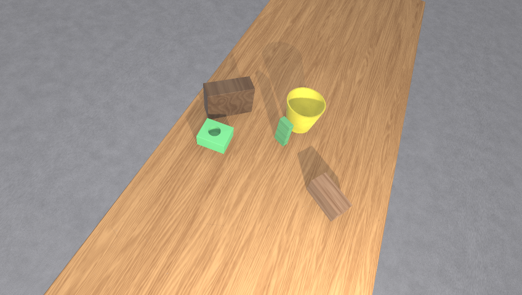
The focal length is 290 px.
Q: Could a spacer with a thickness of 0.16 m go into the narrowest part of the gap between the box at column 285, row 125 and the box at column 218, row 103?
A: no
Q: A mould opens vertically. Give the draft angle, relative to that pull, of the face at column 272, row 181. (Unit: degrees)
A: 90°
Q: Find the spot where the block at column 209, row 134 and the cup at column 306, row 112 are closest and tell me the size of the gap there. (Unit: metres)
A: 0.13 m
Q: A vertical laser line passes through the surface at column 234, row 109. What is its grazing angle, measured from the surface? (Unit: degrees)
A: 0°
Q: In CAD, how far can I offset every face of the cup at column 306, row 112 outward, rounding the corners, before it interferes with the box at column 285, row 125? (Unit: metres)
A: 0.02 m
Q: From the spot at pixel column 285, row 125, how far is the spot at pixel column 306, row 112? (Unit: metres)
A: 0.12 m
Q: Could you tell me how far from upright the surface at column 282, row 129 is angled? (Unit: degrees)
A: 0°
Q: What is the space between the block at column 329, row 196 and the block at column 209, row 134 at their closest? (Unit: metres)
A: 0.19 m
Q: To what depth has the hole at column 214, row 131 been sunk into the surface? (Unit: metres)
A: 0.02 m
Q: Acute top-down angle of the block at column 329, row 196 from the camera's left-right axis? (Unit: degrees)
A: 57°
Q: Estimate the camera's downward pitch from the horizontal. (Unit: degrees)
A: 57°
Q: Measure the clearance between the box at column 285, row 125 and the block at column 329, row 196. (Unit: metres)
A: 0.11 m
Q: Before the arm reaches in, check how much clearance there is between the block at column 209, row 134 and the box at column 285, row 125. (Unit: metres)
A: 0.10 m
